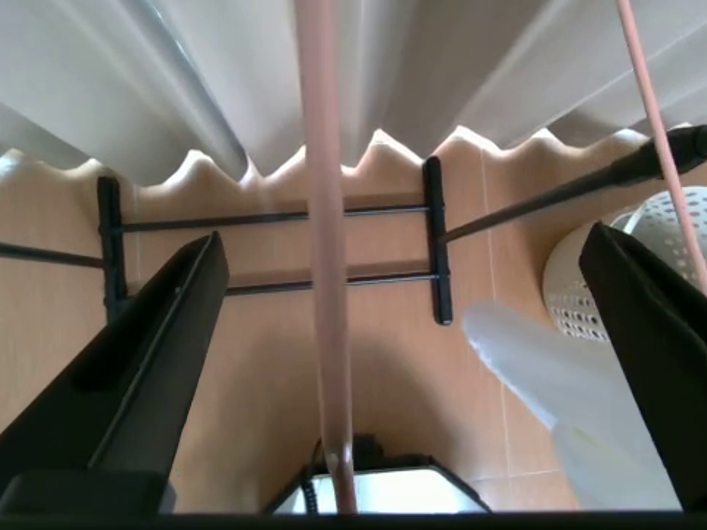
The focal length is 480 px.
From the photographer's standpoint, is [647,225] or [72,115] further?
[647,225]

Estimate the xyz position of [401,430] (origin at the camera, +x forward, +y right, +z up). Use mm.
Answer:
(1148, 116, -398)

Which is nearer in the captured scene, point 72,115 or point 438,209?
point 72,115

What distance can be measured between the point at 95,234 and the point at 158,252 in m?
0.15

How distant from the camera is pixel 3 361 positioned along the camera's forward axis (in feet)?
3.63

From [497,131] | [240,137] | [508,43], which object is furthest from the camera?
[497,131]

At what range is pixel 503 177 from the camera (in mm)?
1204

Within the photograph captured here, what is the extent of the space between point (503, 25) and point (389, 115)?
47.4 centimetres

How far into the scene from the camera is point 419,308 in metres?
1.17

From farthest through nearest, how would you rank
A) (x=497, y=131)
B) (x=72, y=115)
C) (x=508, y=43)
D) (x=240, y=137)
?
(x=497, y=131) > (x=240, y=137) > (x=72, y=115) > (x=508, y=43)

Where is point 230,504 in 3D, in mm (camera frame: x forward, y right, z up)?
(1112, -283, -553)

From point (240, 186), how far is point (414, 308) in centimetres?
51.3

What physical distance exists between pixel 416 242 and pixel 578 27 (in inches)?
23.68

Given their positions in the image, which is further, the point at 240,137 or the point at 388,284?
the point at 388,284

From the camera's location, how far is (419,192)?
46.76 inches

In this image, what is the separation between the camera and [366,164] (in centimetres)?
118.7

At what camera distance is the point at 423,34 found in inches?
27.31

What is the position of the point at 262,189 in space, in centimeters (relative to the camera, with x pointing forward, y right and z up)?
(116.7, -21.7, 18.3)

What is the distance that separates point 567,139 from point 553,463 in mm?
804

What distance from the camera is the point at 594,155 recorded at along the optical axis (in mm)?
1223

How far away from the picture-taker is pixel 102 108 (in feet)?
2.47

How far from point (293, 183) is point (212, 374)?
0.49 meters

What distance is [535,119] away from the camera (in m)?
0.97
